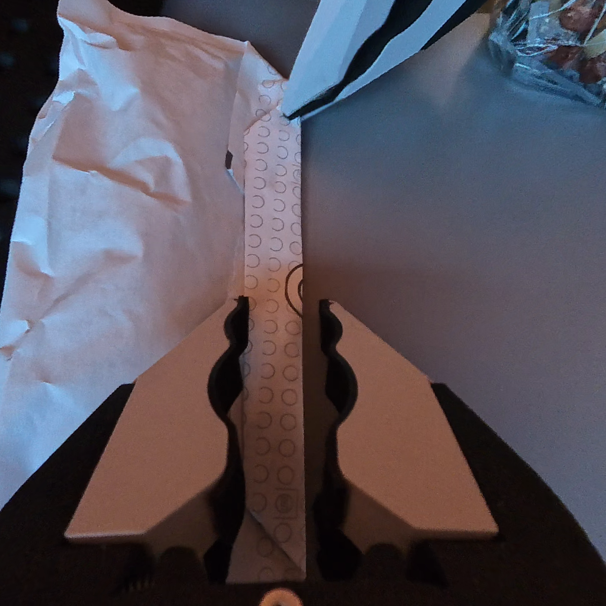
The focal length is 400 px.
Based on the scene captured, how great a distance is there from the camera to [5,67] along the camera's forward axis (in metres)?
0.177

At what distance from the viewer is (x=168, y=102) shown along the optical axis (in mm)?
150

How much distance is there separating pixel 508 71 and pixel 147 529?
252 millimetres

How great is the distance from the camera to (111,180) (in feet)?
0.423

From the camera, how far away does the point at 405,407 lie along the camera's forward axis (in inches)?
3.42

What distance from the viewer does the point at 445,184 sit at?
0.188m

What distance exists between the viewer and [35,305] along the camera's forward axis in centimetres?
11.6

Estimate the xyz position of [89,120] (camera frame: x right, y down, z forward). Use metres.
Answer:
(-0.074, -0.062, 0.141)

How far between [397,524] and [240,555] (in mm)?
86

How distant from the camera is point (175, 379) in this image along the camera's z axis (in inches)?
3.68

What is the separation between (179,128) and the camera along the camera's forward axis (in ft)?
0.484

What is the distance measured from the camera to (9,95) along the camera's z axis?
0.171 m

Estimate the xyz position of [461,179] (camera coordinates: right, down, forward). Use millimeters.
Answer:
(71, -55, 189)

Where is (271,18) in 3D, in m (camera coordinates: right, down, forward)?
(-0.018, -0.149, 0.225)

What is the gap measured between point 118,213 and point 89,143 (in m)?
0.031
